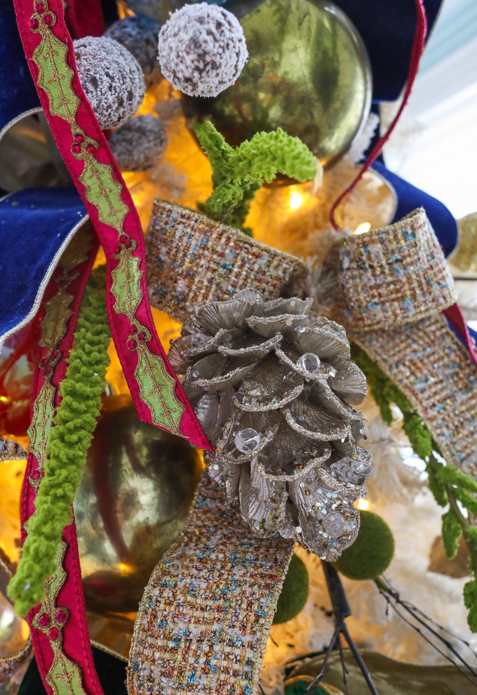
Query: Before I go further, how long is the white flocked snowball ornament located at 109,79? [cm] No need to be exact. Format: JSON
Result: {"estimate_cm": 4}
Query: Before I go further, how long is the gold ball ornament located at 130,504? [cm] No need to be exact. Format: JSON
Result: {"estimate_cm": 11}
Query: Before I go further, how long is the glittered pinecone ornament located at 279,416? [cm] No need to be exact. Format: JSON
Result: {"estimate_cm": 12}
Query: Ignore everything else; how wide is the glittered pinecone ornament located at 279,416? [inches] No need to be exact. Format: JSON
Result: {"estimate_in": 3}
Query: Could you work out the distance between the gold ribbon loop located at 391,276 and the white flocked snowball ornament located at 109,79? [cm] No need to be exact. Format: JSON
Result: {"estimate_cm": 17}
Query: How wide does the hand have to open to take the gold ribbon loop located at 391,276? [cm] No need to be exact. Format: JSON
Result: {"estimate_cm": 6}
